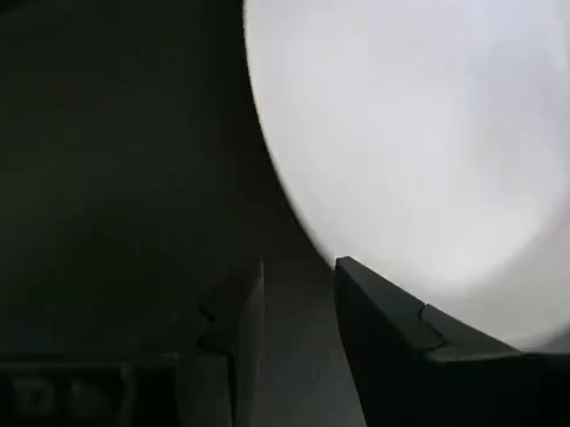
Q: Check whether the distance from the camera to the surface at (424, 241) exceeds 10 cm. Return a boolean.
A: True
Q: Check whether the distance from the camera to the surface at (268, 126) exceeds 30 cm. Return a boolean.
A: False
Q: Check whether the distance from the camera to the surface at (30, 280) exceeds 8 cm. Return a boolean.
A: True
